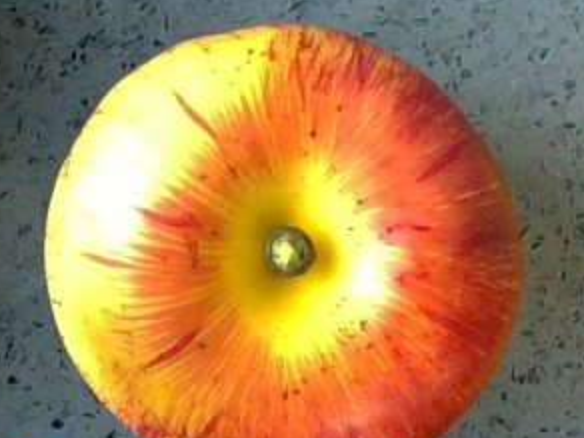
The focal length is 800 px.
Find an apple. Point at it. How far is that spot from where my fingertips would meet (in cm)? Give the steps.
Where the fingertips would meet: pixel (292, 321), depth ≈ 10.2 cm
Apple: pixel (285, 245), depth ≈ 10.9 cm
Forward = object depth - fingertip depth = 10.9 - 10.2 = 0.7 cm
Right of the fingertips ≈ 0.0 cm
Down from the fingertips ≈ -0.9 cm
Distance = sqrt(forward^2 + right^2 + down^2) = sqrt(0.7^2 + 0.0^2 + (-0.9)^2) = 1.1 cm
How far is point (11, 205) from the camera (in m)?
0.170
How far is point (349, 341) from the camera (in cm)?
10.8
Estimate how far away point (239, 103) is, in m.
0.109
